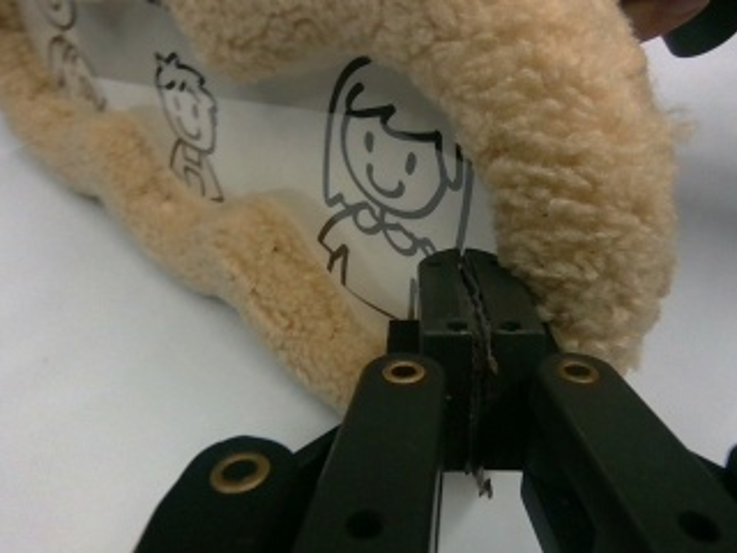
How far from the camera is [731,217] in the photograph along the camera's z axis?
0.199 m

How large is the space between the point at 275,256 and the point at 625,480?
128mm

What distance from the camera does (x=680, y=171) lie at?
0.220 meters

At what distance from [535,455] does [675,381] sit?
0.341ft

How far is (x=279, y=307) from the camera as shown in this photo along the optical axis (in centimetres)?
15.6

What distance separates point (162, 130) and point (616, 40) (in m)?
0.163

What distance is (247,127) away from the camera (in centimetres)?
16.1

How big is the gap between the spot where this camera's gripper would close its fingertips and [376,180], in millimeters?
38

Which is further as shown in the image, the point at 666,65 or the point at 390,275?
the point at 666,65

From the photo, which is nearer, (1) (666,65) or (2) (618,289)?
(2) (618,289)

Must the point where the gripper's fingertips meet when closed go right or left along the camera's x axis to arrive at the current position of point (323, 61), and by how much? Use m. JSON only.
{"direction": "left", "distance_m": 0.031}

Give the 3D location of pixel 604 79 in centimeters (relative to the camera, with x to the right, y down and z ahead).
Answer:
(3.9, -3.3, 7.9)

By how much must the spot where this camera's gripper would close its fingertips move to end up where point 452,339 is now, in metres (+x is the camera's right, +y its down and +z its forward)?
(-0.007, 0.004, -0.031)

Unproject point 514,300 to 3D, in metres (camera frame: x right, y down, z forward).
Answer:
(0.026, 0.004, 0.086)

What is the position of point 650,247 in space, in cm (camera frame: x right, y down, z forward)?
(5.0, -0.5, 8.4)

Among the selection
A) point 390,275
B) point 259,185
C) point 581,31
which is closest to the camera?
point 581,31

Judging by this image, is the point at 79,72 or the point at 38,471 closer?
the point at 38,471

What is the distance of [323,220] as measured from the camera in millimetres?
151

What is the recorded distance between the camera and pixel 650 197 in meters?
0.082

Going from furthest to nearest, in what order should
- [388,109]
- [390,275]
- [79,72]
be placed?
1. [79,72]
2. [390,275]
3. [388,109]

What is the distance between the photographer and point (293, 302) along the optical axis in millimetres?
156

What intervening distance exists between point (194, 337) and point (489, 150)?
0.131m

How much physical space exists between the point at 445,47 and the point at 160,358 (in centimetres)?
14.0

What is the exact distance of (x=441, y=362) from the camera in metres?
0.081

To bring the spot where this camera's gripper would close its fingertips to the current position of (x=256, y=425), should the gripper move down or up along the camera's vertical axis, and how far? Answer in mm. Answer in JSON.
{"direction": "down", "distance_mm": 38}

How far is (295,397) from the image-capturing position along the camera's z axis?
0.157 m

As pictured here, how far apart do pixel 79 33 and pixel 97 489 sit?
0.563 ft
